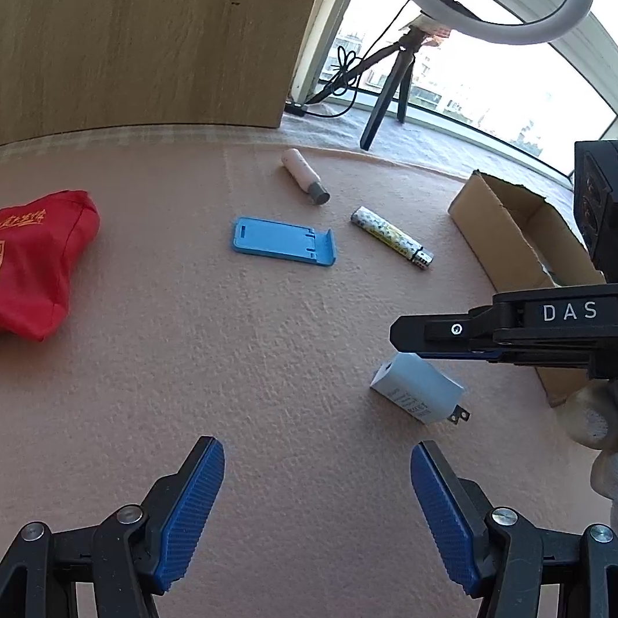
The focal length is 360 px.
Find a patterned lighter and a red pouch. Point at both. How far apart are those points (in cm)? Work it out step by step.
Patterned lighter: pixel (372, 223), depth ≈ 30.3 cm
Red pouch: pixel (26, 299), depth ≈ 14.6 cm
Difference across the image ≈ 22.4 cm
Depth difference = 30.3 - 14.6 = 15.7 cm
Straight-line distance = √(difference across the image² + depth difference²) = √(22.4² + 15.7²) = 27.4 cm
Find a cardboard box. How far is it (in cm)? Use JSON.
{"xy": [524, 244], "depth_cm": 28.6}
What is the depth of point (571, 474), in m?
0.246
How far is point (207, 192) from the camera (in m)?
0.276
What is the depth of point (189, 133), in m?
0.323
